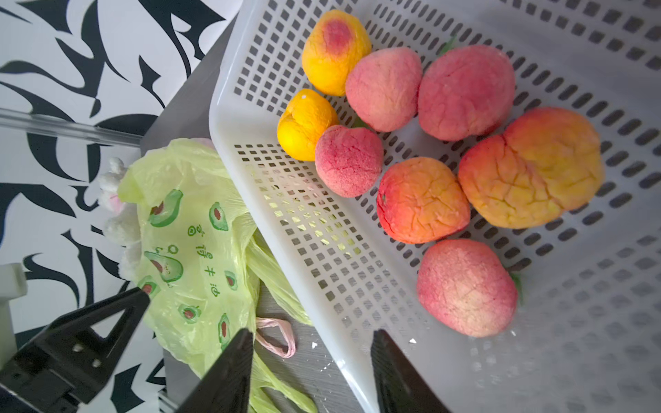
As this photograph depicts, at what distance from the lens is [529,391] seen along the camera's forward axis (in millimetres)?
132

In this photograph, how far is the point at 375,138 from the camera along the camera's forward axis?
0.215 m

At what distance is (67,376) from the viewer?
0.200m

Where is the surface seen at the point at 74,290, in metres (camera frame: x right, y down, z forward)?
(-0.634, 0.198, 0.601)

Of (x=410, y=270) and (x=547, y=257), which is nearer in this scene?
(x=547, y=257)

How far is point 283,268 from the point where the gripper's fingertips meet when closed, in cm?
10.4

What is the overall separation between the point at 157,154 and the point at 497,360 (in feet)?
1.426

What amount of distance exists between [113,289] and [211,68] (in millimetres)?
635

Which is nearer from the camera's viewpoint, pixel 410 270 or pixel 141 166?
pixel 410 270

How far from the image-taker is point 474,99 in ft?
0.496

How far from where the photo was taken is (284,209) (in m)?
0.228

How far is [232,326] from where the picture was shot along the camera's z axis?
34.2 centimetres

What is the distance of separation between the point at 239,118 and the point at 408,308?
25.8 centimetres

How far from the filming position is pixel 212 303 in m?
0.373

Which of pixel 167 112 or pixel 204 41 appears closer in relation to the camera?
pixel 204 41

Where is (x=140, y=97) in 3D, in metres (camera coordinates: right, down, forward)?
(-0.445, -0.260, 0.581)

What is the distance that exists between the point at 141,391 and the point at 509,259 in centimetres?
92.1

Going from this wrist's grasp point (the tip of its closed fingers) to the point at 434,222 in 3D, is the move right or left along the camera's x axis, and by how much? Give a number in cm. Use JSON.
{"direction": "right", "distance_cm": 8.2}

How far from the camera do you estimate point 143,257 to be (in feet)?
1.212

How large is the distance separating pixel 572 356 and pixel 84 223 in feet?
3.100

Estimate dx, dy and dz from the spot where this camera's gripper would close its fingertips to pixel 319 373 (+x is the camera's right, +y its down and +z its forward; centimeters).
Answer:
(0.1, 15.5, 21.5)

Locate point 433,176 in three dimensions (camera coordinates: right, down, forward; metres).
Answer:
(0.083, -0.022, 0.166)

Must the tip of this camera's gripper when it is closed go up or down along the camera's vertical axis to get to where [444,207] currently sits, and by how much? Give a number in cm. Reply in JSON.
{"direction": "up", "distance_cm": 5.1}

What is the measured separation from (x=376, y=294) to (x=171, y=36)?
0.562m

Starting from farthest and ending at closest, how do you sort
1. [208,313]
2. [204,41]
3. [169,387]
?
[169,387] > [204,41] > [208,313]

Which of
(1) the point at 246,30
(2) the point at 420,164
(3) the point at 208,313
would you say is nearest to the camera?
(2) the point at 420,164

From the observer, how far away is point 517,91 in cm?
17.6
